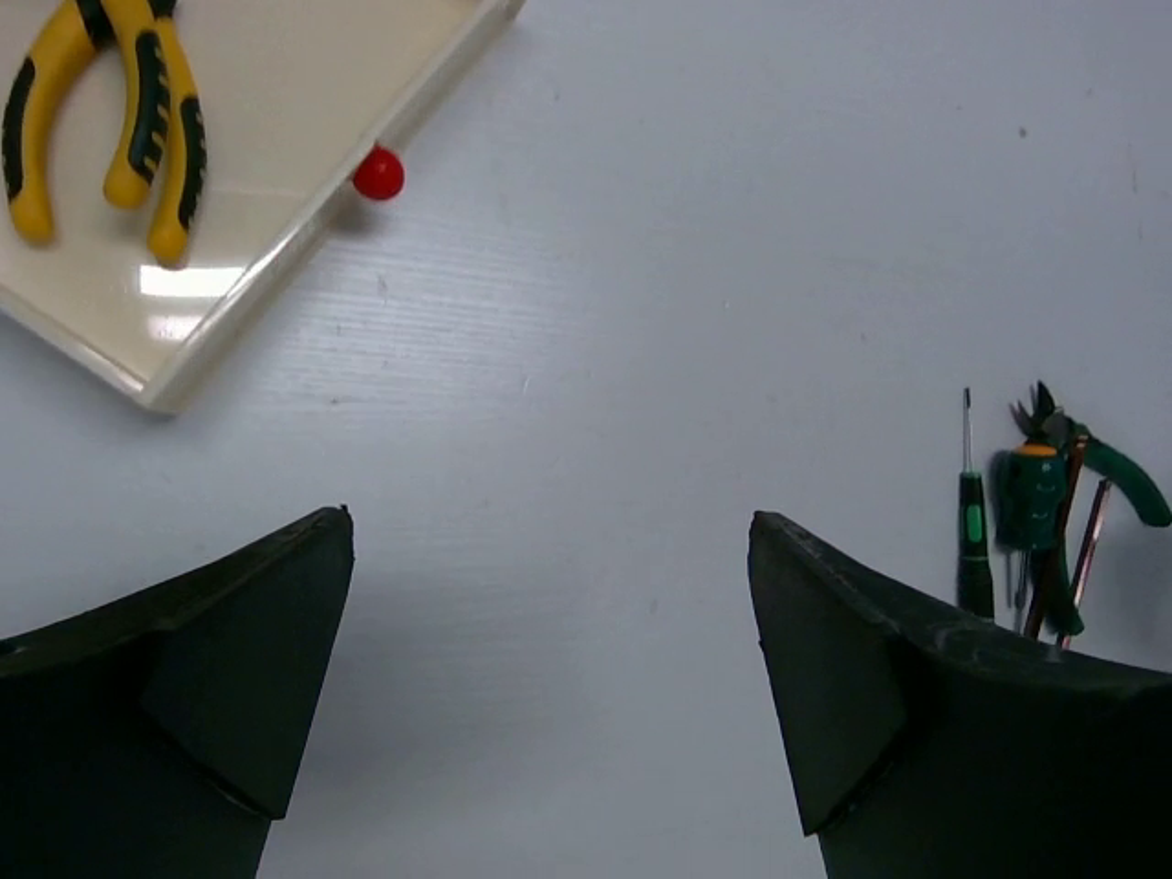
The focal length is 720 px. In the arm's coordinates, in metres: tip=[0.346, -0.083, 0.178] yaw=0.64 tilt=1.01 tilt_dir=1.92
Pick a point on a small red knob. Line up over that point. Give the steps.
Small red knob: at (379, 173)
Spot straight below the gripper: (401, 508)
Offset right in the picture ≈ -0.018 m
Offset up in the picture ≈ 0.120 m
Picture right, in the arm's axes = (cos(yaw), sin(yaw)) = (cos(0.64), sin(0.64)) = (0.802, 0.597)
Picture up, in the arm's axes = (-sin(yaw), cos(yaw)) = (-0.597, 0.802)
Move = offset right · picture right + offset up · picture up = -0.018 · (0.802, 0.597) + 0.120 · (-0.597, 0.802) = (-0.086, 0.085) m
New position = tip + move = (0.346, -0.083) + (-0.086, 0.085) = (0.260, 0.002) m
Length of the move = √((-0.086)² + 0.085²) = 0.121 m
Lined up before the move (within 0.02 m)? 0.121 ≥ 0.02, so no
